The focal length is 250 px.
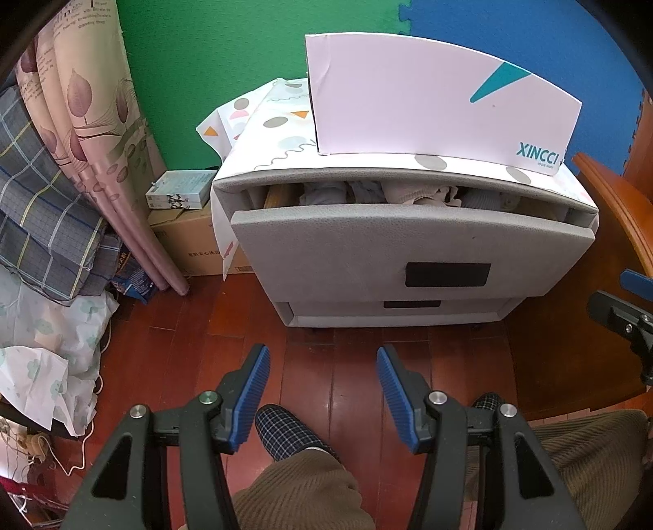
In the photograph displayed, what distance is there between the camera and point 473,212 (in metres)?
0.196

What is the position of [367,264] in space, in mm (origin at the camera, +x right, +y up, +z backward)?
(45, 17, -255)

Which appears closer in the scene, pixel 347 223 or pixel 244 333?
pixel 347 223

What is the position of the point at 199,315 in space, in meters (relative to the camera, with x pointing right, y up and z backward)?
(-0.355, -0.101, -0.653)

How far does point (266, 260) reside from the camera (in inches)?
10.15

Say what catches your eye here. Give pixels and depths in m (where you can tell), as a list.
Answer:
- cardboard carton (183, 239): 0.580 m
- patterned cloth (281, 134): 0.247 m
- pink leaf-print curtain (90, 134)
- small pale box (179, 194): 0.534 m

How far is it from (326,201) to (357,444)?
48.6 cm

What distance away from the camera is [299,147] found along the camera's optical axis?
22.4 cm

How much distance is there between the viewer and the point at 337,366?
1.822 ft

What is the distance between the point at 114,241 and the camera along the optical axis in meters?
0.498

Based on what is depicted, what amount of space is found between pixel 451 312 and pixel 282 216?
0.419 meters

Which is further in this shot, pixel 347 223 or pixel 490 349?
pixel 490 349

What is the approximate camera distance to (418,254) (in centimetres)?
23.6

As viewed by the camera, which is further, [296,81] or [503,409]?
[296,81]

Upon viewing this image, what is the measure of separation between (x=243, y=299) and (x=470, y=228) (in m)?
0.598

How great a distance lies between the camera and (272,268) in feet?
0.886

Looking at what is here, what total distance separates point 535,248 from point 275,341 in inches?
22.21

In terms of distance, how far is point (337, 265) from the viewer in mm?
259
